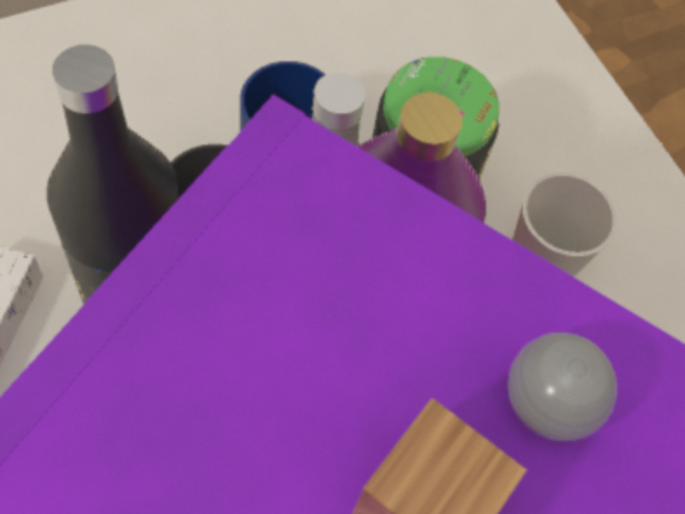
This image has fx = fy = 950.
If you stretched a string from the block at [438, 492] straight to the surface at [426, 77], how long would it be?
41.4 cm
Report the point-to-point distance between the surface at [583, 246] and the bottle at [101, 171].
38.6 cm
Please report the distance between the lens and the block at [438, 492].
31.7 cm
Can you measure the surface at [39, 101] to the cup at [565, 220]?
45.1 cm
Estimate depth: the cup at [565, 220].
74.1 cm
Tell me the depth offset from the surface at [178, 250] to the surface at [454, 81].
28.4 cm
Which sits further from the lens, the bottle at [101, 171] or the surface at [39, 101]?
the surface at [39, 101]
